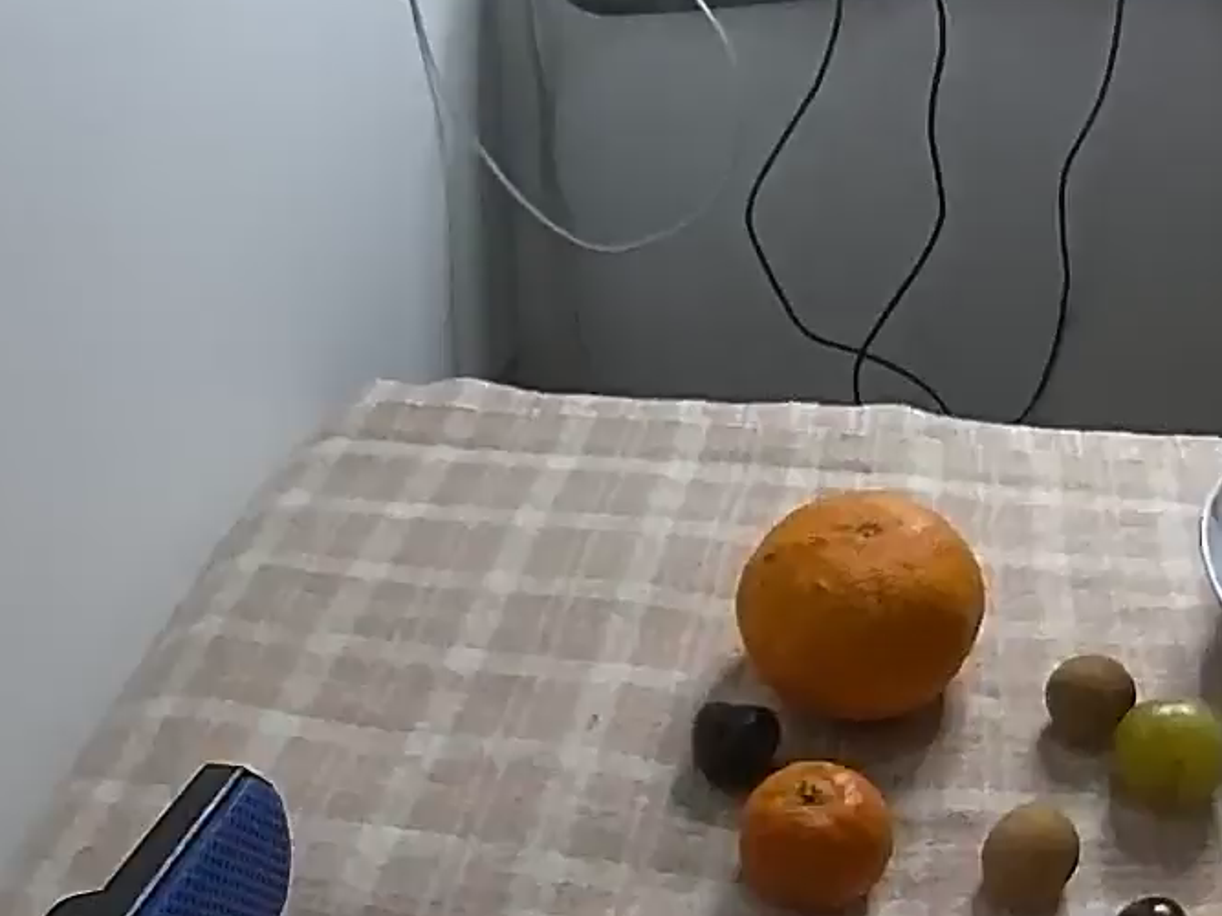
- Say right or left: which way should the large orange at (861, 596) move to be centred horizontally in this photo?
= left
- Given a 52 millimeters finger opening, is the large orange at (861, 596) too wide?
= yes
